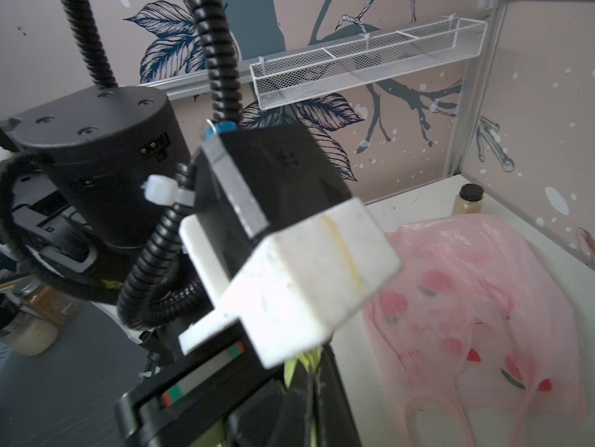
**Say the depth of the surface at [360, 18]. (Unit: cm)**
About 49.3 cm

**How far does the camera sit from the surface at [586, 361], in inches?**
About 14.1 in

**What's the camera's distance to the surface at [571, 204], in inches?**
About 19.5 in

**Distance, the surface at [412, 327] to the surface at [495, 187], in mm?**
About 475 mm

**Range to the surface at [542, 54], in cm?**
About 47.5 cm

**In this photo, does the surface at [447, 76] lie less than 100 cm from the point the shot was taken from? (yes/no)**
Yes

